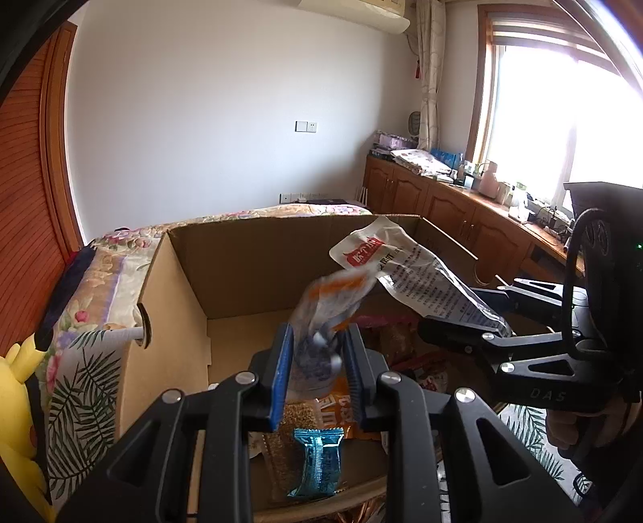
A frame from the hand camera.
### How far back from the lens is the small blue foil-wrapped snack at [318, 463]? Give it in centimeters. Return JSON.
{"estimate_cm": 12.7}

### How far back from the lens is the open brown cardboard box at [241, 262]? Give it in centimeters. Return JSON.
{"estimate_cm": 24.9}

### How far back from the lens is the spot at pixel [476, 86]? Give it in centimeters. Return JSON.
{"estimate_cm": 115.3}

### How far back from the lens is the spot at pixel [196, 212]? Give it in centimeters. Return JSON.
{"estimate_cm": 172.3}

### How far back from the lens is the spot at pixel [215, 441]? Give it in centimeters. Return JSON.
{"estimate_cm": 4.9}

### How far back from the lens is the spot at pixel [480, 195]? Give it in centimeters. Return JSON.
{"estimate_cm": 128.0}

